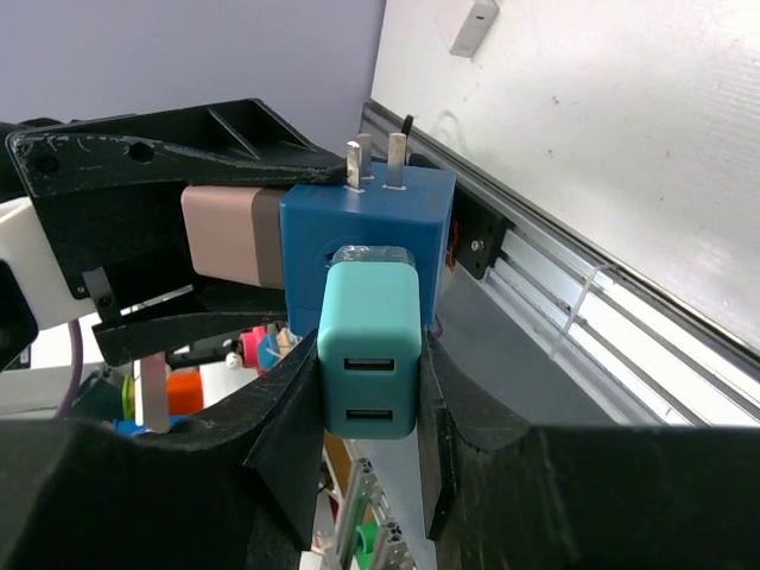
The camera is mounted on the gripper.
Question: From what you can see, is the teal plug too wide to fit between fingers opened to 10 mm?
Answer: Yes

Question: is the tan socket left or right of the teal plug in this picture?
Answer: Left

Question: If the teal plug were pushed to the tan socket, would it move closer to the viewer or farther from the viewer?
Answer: Farther

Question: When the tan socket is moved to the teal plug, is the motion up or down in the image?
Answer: Down

